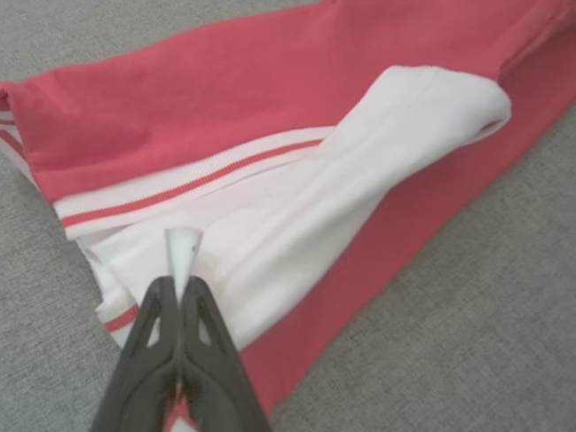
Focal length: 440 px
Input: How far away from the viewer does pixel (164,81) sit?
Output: About 0.173 metres.
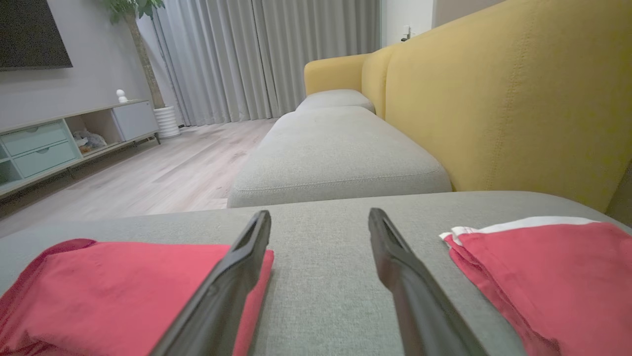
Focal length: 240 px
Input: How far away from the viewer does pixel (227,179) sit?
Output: About 1.572 metres.
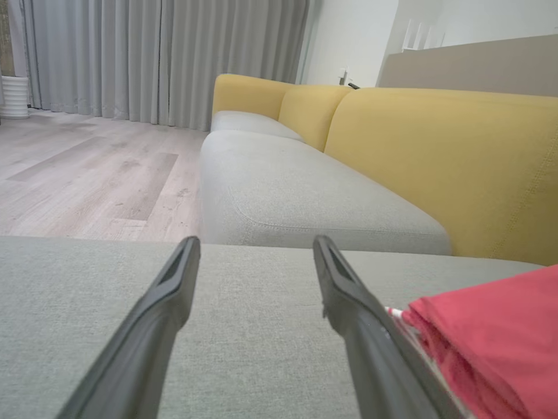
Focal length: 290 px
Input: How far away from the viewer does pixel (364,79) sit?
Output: About 1.953 metres.
